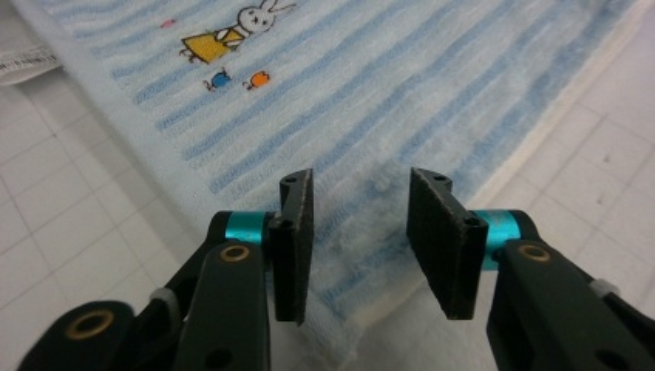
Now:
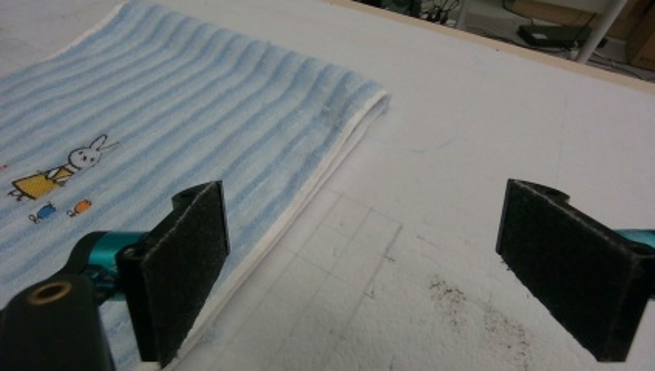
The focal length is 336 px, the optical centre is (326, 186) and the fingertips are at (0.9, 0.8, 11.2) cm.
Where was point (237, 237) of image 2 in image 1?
[467, 154]
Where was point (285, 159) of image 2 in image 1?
[523, 52]
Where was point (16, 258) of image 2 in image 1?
[195, 131]
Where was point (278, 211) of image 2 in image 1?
[525, 125]
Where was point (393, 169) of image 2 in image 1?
out of view
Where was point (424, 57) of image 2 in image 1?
out of view
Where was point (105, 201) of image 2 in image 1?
[287, 76]
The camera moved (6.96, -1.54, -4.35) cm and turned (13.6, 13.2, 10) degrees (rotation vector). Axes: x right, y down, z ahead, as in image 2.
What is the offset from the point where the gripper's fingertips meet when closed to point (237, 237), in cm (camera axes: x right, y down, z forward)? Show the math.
Same point in image 1: (467, 154)
Lens distortion: small
Without the rotation = (467, 154) rotated by (-13.6, -13.2, -10) degrees = (382, 218)
Disparity in x = 382 - 237 = 145 px
Pixels from centre = 382 - 326 = 56 px
Depth = (focal length × move right - pixels from centre × move ahead) / disparity = (336 × 6.96 - 56 × (-4.35)) / 145 = (2338.56 - (-243.6)) / 145 = 2582.16 / 145 = 17.8 cm
Right of the camera = (x - centre x) × depth / focal length = (237 - 326) × 17.8 / 336 = -4.7 cm
Down from the camera = (y - centre y) × depth / focal length = (237 - 186) × 17.8 / 336 = 2.7 cm
Offset = (right, down, depth) - fingertips = (-4.7, 2.7, 17.8) - (0.9, 0.8, 11.2) = (-5.6, 1.9, 6.6) cm
Between the fingers? no
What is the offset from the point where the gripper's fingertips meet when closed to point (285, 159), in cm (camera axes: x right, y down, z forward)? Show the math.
Same point in image 1: (523, 52)
Lens distortion: small
Without the rotation = (523, 52) rotated by (-13.6, -13.2, -10) degrees = (406, 125)
Disparity in x = 406 - 285 = 121 px
Pixels from centre = 406 - 326 = 80 px
Depth = (focal length × move right - pixels from centre × move ahead) / disparity = (336 × 6.96 - 80 × (-4.35)) / 121 = (2338.56 - (-348)) / 121 = 2686.56 / 121 = 22.2 cm
Right of the camera = (x - centre x) × depth / focal length = (285 - 326) × 22.2 / 336 = -2.7 cm
Down from the camera = (y - centre y) × depth / focal length = (159 - 186) × 22.2 / 336 = -1.8 cm
Offset = (right, down, depth) - fingertips = (-2.7, -1.8, 22.2) - (0.9, 0.8, 11.2) = (-3.6, -2.6, 11.0) cm
Between the fingers? no
